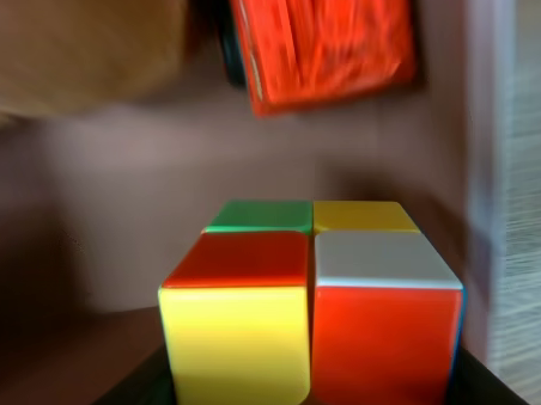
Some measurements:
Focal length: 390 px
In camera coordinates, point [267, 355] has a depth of 0.070 meters.
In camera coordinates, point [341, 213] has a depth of 0.101 meters.
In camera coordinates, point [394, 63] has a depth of 0.104 meters.
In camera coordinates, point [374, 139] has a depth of 0.178 meters.
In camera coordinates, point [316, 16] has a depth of 0.101 meters.
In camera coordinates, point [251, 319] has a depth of 0.068 meters.
